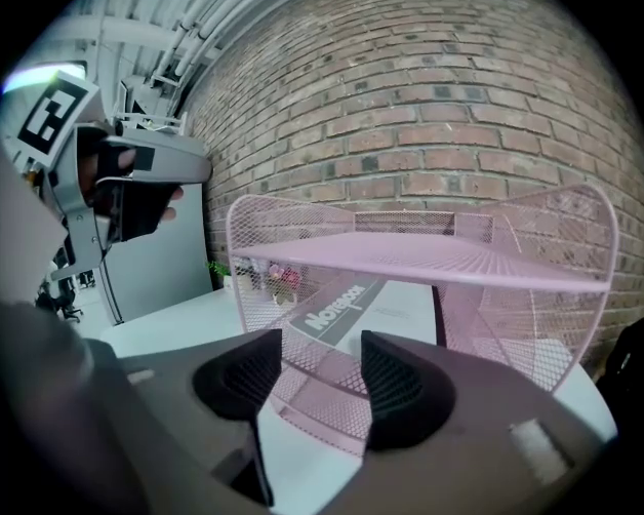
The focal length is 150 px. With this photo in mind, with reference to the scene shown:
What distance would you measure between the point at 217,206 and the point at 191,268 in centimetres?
34.3

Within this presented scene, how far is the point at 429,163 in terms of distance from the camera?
0.264 m

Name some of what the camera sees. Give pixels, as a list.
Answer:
- notebook (373, 300)

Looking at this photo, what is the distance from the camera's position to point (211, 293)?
1.785ft

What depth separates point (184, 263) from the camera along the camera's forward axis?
60.1 centimetres

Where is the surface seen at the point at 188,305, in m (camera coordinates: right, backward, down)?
(-0.483, -0.443, 0.174)

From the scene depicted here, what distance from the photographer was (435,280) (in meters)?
0.049

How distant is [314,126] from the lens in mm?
367

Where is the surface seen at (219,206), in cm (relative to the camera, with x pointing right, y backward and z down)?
(-52.1, -68.5, -25.9)

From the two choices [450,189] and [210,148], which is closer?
[450,189]

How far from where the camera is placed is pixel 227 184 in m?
0.621

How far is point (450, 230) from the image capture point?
0.888ft

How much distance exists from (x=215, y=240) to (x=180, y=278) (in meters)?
0.279

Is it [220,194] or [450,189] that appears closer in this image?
[450,189]

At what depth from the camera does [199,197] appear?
63.3 cm

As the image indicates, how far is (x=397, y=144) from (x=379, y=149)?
4.2cm

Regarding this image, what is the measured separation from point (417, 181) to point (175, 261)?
0.951 m

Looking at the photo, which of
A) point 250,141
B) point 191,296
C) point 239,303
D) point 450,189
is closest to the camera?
point 239,303
